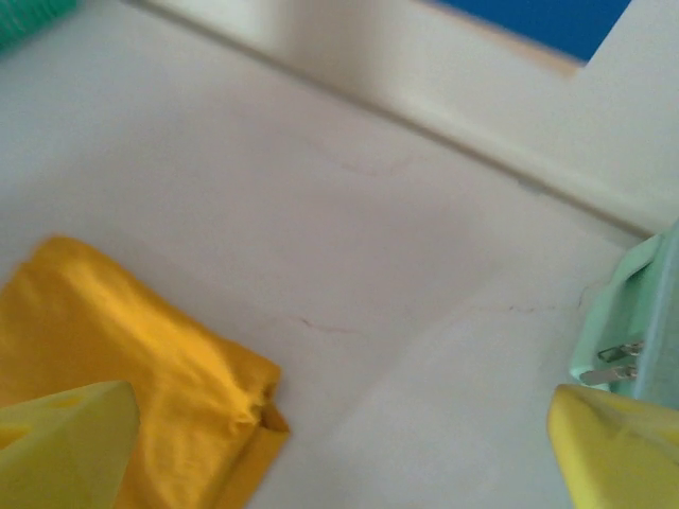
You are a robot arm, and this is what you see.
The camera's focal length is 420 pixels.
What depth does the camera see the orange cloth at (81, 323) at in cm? 35.7
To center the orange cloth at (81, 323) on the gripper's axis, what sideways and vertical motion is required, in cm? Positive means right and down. -22.5, 14.2
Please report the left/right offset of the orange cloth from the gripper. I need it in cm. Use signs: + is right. -22.5
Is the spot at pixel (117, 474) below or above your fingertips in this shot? below
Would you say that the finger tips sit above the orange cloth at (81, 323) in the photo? no
